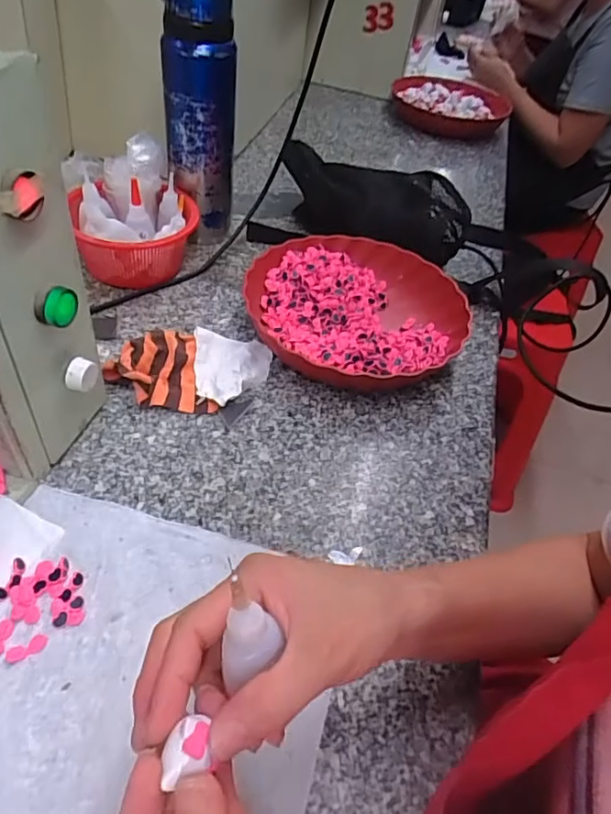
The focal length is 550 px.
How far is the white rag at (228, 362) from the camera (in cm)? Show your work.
Endpoints: (220, 335), (220, 406)
Actual span ≈ 7.2 cm
Span in the image = 406 − 335 = 71 px
Depth = focal length × actual span / span in the image = 550 × 7.2 / 71 = 55.8 cm
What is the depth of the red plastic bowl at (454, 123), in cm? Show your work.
Endpoints: (390, 97), (510, 114)
Actual span ≈ 25.8 cm
Span in the image = √((510 − 390)² + (114 − 97)²) = 121 px
Depth = focal length × actual span / span in the image = 550 × 25.8 / 121 = 117.3 cm
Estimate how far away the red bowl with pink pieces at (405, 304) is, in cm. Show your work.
Endpoints: (243, 295), (469, 333)
Actual span ≈ 26.0 cm
Span in the image = √((469 − 243)² + (333 − 295)²) = 229 px
Depth = focal length × actual span / span in the image = 550 × 26.0 / 229 = 62.4 cm
